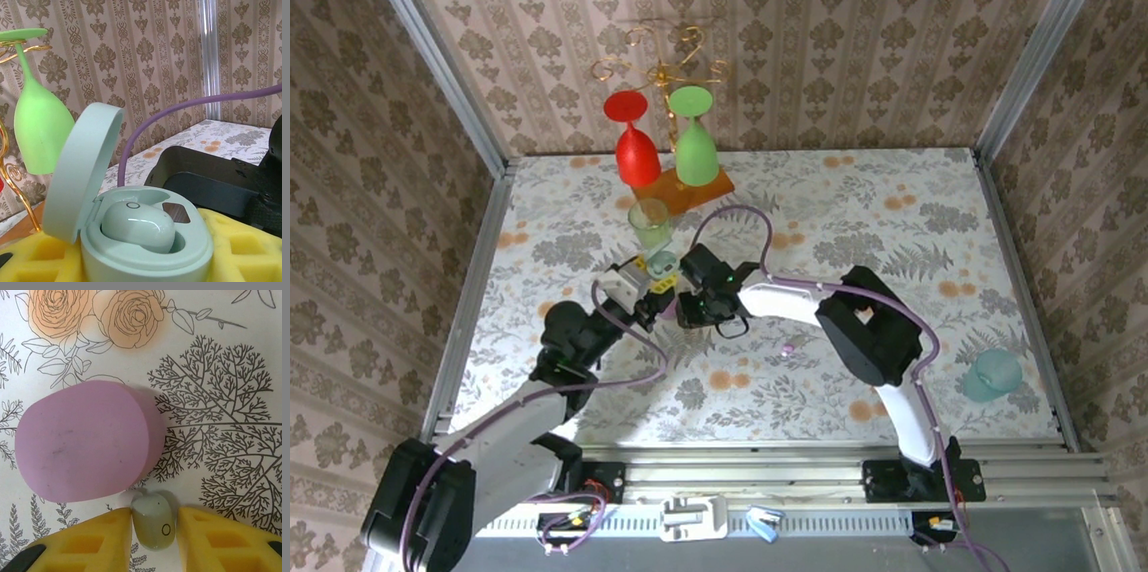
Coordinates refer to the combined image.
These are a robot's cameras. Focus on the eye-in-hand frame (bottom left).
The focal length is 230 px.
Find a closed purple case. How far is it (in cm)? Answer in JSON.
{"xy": [89, 440], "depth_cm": 7.7}
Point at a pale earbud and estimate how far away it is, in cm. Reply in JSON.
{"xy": [152, 518], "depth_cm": 9.0}
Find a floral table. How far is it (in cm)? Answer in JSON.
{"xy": [257, 378], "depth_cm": 8.0}
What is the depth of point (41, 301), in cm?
11.2
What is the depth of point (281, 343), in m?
0.077
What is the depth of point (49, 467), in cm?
8.4
